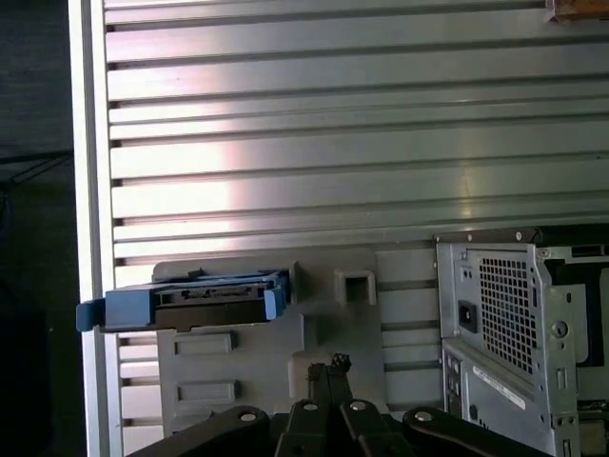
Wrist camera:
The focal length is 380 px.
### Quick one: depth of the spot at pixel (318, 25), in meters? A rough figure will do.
About 0.38 m.

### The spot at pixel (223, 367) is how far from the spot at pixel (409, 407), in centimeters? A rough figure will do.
About 19 cm.

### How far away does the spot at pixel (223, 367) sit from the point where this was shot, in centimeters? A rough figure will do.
About 36 cm.

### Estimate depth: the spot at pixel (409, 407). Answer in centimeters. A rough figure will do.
About 37 cm.

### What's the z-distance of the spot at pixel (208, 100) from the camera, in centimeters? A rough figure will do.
About 38 cm.

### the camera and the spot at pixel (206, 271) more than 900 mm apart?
Nope.

